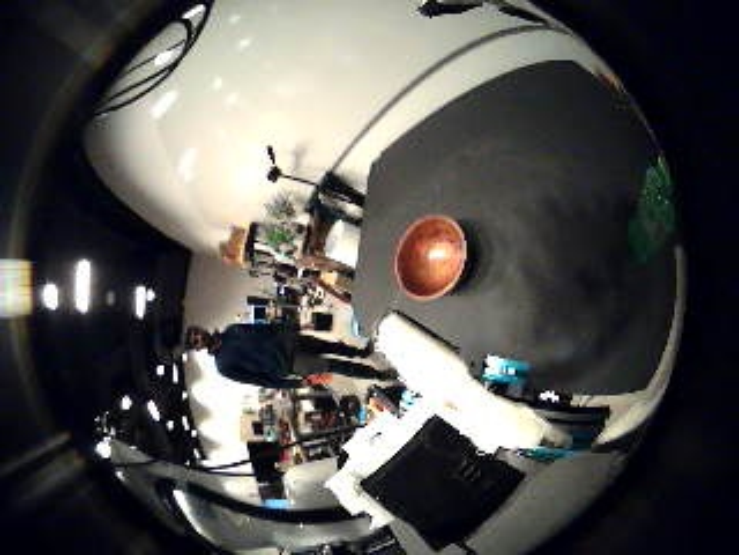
Input: The reddish-brown wooden bowl located at x=433, y=255 or the point at x=389, y=121: which one is nearer the camera? Use a full sentence.
Output: Measured from the camera, the closer of the reddish-brown wooden bowl located at x=433, y=255 and the point at x=389, y=121 is the reddish-brown wooden bowl located at x=433, y=255.
Input: Could you tell me how far apart the point at x=419, y=278 and the point at x=493, y=262 really are? Use a full sentence.
Output: The point at x=419, y=278 and the point at x=493, y=262 are 0.178 m apart.
Input: From the camera's point of view, is the point at x=479, y=283 or the point at x=310, y=225 farther away? Use a full sentence.
Output: Of the point at x=310, y=225 and the point at x=479, y=283, the more distant from the viewpoint is the point at x=310, y=225.
Input: From the camera's point of view, which is nearer: the point at x=245, y=329 or the point at x=419, y=278? Use a full sentence.
Output: Looking at the point at x=245, y=329 and the point at x=419, y=278, what sits nearer the lens is the point at x=419, y=278.
Input: How far is the point at x=493, y=262 from where the picture was taken? Use a full sentence.
Output: The point at x=493, y=262 appears at a camera distance of 0.331 m.
Input: Under 0.6 m from the camera, the point at x=236, y=361? (Y/N)
Output: N
